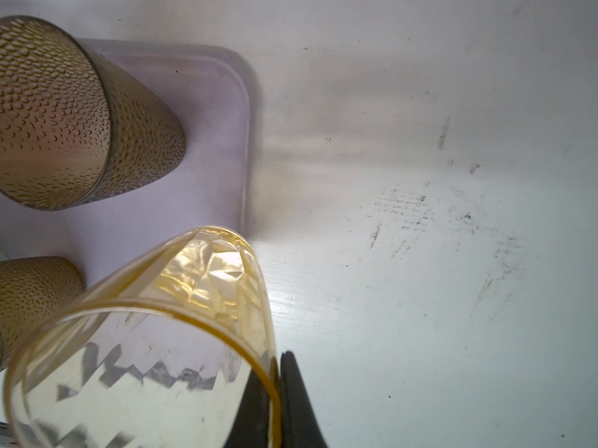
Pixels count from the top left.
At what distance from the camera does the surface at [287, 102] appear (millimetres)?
189 mm
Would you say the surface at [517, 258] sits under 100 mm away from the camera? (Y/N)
N
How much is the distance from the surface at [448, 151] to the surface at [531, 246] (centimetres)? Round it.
10 cm
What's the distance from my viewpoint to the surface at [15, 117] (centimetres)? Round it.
12 cm
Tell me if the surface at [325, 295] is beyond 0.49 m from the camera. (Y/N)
N
